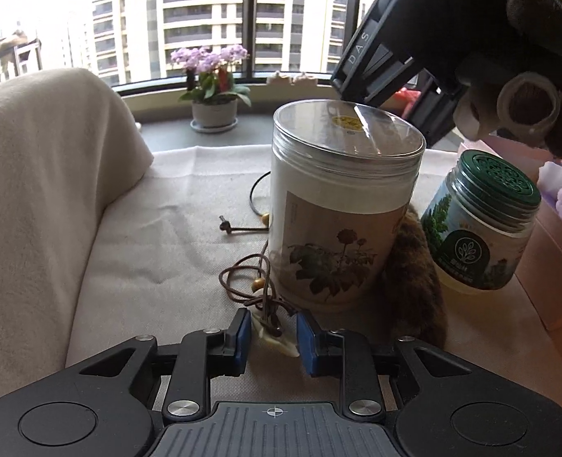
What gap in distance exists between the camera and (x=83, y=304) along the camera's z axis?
16.7cm

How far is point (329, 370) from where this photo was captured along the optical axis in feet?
0.311

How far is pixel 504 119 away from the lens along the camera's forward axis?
0.360 feet

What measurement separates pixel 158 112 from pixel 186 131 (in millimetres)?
359

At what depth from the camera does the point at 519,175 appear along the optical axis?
166mm

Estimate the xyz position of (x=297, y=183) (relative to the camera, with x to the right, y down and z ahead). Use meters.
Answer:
(0.007, -0.019, 0.128)

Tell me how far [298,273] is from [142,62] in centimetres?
214.9

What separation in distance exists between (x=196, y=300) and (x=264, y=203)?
10.6 cm

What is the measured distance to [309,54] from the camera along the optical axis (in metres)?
1.904

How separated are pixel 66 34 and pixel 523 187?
2396 millimetres

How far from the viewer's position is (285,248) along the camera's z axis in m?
0.155

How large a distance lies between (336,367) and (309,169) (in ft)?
0.246

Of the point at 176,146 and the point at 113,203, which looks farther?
the point at 176,146

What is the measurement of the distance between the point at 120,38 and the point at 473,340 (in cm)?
226.4

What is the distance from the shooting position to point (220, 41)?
1.737 m

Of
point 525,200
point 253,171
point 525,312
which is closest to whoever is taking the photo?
point 525,200

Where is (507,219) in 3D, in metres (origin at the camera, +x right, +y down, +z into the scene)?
(0.136, -0.007, 0.148)

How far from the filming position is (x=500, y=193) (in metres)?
0.145

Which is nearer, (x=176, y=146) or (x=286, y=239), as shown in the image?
(x=286, y=239)

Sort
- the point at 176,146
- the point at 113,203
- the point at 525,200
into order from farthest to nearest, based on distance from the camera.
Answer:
the point at 176,146
the point at 113,203
the point at 525,200

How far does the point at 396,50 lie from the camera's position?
13.6 cm

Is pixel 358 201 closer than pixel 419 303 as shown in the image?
Yes

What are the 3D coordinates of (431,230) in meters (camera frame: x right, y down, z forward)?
(0.102, 0.001, 0.191)
